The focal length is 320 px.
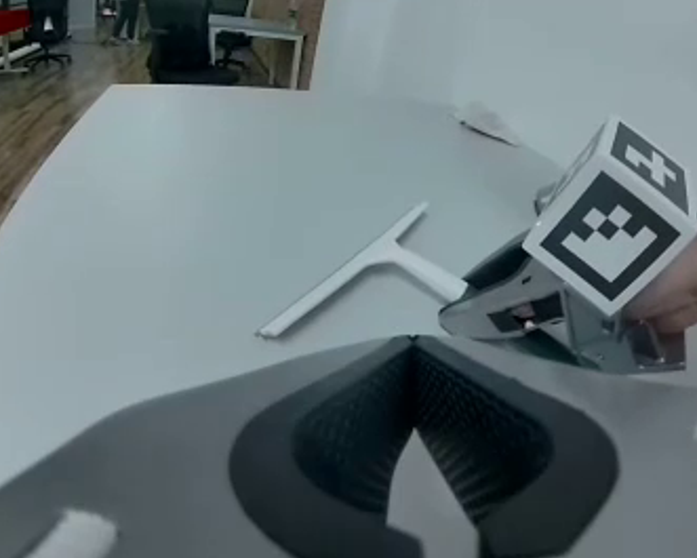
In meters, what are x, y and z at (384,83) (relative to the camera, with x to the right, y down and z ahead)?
(0.139, -0.903, 1.286)

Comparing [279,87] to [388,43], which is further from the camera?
[279,87]

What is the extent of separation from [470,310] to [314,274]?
143 mm

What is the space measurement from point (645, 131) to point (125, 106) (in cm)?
107.7

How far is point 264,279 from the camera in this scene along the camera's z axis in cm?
28.8

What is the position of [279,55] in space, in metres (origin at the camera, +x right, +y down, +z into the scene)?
(-0.898, -2.428, 3.033)

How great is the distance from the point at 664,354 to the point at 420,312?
19.2 centimetres

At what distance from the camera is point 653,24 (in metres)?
0.321

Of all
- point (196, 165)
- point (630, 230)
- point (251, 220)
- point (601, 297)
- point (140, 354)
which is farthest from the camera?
point (196, 165)

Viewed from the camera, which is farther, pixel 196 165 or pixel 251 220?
pixel 196 165

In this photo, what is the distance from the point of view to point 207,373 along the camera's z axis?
22.2 cm

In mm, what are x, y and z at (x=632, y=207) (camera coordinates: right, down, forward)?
(126, -25, 105)

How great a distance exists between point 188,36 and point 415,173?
2.330 metres

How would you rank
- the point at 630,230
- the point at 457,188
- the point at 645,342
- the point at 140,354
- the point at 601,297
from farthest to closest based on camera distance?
the point at 457,188
the point at 140,354
the point at 645,342
the point at 601,297
the point at 630,230

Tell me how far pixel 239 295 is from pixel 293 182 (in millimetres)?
196

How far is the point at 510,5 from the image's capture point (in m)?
0.610

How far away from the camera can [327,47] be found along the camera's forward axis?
1.357 m

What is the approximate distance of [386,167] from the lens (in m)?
0.480

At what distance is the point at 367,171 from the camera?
1.512ft

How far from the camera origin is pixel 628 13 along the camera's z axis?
1.168 ft

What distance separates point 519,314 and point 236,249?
25.2 cm

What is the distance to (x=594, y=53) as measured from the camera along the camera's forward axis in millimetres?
468

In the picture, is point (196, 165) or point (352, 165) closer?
point (196, 165)
